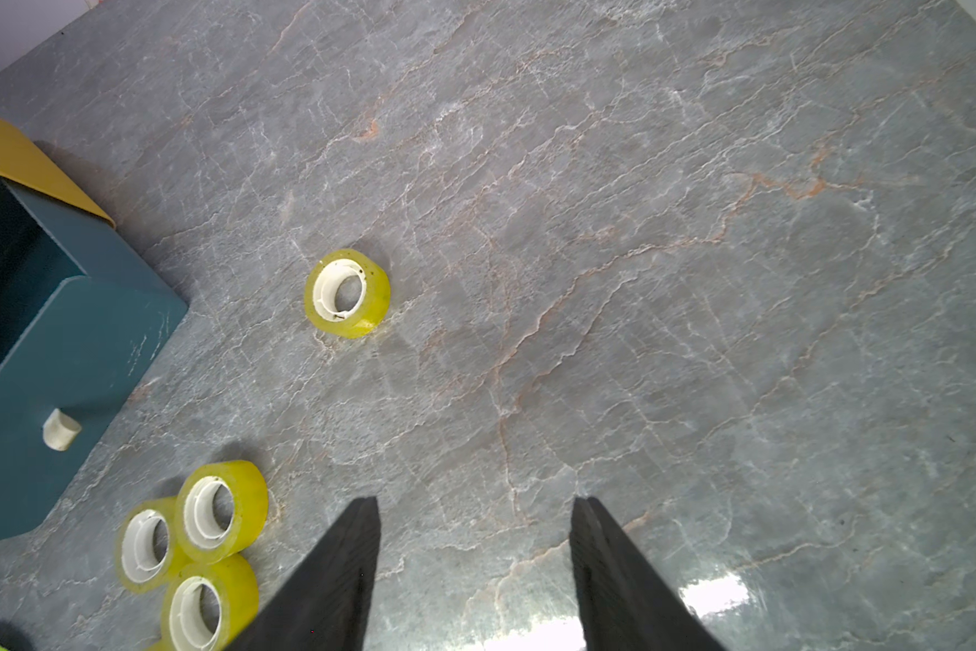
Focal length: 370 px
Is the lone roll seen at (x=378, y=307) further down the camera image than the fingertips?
No
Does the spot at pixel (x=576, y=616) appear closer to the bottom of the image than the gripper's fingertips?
Yes
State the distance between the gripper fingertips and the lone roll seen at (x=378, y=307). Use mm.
Approx. 146 mm
